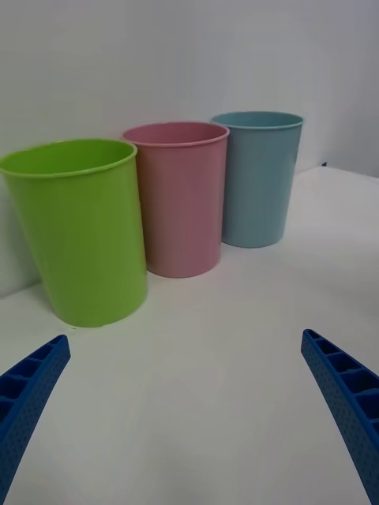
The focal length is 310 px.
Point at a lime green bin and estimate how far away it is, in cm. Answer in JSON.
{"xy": [82, 218], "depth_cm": 34.5}
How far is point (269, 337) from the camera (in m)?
0.404
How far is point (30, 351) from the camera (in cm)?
40.0
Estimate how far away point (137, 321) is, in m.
0.442
